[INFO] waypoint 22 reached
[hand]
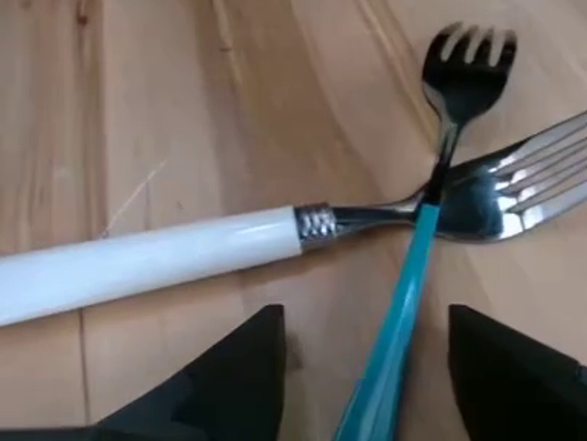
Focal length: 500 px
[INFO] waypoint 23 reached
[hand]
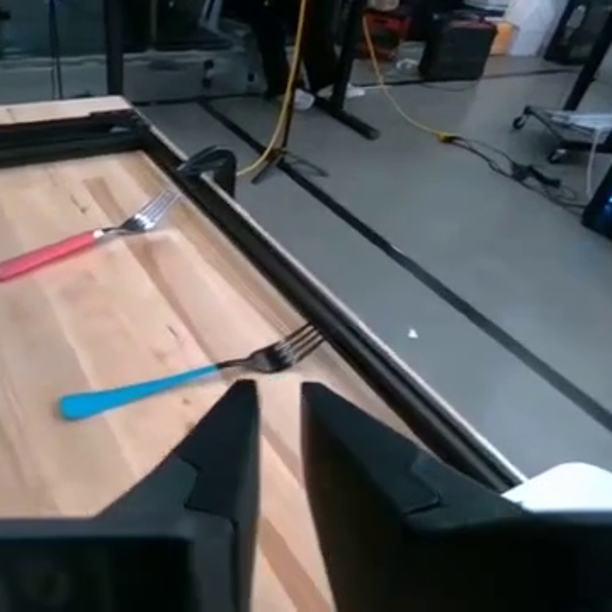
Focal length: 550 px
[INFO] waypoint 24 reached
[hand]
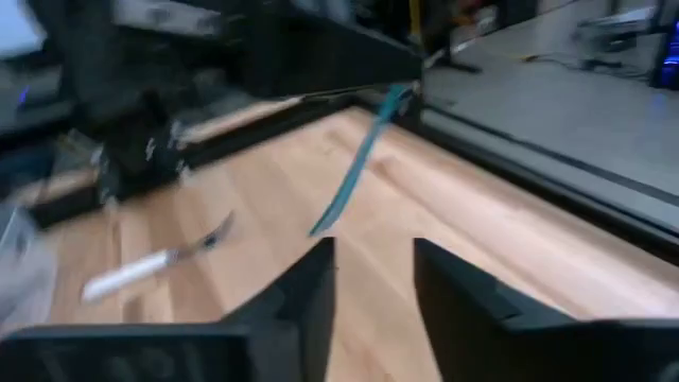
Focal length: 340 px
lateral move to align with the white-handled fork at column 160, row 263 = Left 213 millimetres.
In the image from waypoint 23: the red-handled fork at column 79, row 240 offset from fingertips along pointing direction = 399 millimetres.
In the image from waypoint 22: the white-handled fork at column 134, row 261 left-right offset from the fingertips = Left 47 millimetres.
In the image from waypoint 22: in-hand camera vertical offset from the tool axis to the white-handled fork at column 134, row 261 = Up 19 millimetres.
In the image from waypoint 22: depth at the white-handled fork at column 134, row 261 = 93 millimetres.
